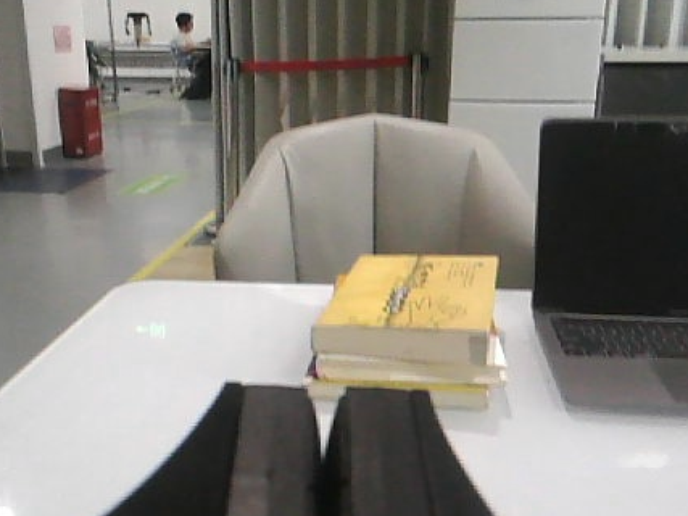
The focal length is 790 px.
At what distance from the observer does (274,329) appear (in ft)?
2.677

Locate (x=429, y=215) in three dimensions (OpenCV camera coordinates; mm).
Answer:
(130, -65, 1204)

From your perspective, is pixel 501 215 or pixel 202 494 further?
pixel 501 215

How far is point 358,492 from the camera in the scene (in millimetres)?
88

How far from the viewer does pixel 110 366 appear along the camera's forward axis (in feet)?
2.374

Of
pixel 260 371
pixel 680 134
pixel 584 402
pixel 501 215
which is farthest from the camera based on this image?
pixel 501 215

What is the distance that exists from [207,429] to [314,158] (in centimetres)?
111.4

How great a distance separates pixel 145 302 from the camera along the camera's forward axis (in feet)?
2.936

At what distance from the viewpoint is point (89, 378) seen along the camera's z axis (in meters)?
0.701

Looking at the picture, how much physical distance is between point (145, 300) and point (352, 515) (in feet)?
2.761

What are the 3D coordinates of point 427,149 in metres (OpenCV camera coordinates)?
(0.128, -0.166, 1.209)

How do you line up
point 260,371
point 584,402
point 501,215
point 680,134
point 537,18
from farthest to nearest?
point 537,18 → point 501,215 → point 680,134 → point 260,371 → point 584,402

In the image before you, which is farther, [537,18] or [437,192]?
[537,18]

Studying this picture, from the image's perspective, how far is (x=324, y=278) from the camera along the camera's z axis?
3.948 ft

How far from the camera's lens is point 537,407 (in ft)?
2.142

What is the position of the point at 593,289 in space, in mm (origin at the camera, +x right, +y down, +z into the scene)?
(260, 33, 832)

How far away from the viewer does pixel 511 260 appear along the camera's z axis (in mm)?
1127

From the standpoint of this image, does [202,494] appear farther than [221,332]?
No

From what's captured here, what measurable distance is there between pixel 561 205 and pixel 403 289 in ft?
0.677

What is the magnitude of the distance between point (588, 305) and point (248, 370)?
0.365m

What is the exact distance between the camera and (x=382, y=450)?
0.097m

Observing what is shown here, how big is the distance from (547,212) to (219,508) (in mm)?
776

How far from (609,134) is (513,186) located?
36.0 cm
